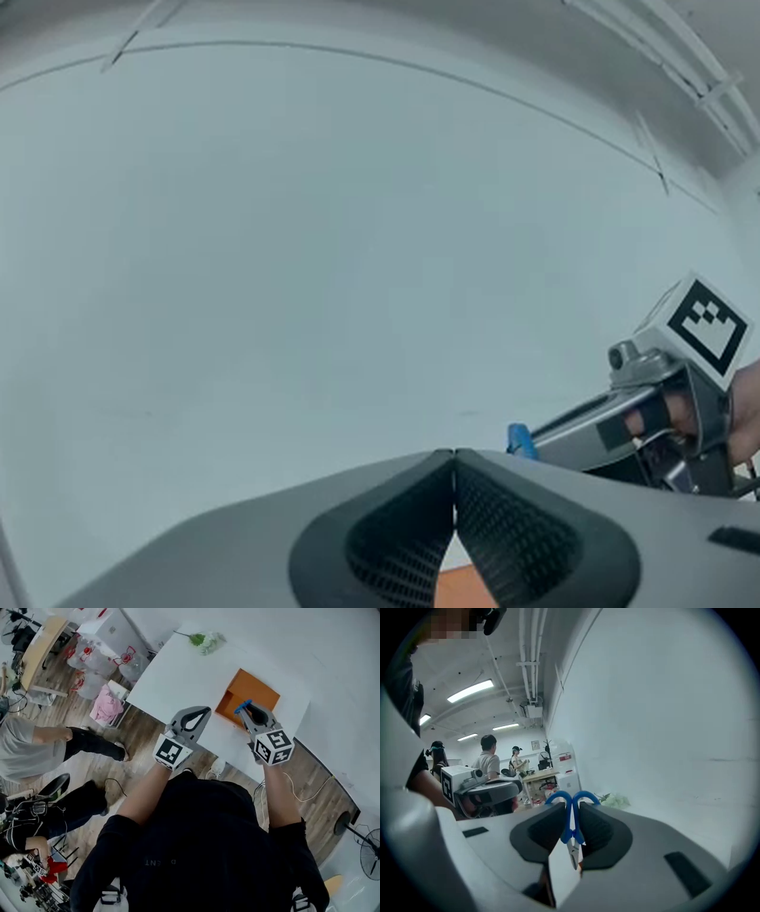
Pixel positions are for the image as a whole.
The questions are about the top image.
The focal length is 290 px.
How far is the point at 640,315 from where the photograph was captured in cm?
72.6

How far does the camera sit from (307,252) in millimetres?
622

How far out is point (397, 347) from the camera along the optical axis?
0.596m

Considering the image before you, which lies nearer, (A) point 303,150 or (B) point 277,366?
(B) point 277,366

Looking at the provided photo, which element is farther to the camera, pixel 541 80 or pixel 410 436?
pixel 541 80

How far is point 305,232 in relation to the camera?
0.632 m

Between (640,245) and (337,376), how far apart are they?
1.169 metres

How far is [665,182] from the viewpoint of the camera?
984 millimetres

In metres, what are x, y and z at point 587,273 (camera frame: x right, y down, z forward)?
(0.623, -0.101, 0.723)

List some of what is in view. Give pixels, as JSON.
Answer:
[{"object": "scissors", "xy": [519, 439]}]

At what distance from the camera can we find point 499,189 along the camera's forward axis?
74.1cm

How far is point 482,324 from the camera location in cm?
63.4

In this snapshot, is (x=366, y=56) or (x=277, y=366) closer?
(x=277, y=366)

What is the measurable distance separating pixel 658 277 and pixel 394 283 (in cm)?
105.5

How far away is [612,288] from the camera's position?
72.8cm

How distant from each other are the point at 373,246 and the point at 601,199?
86.7 centimetres

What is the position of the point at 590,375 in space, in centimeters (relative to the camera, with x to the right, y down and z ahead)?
(56.9, 19.8, 64.0)

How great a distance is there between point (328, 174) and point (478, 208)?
390 millimetres
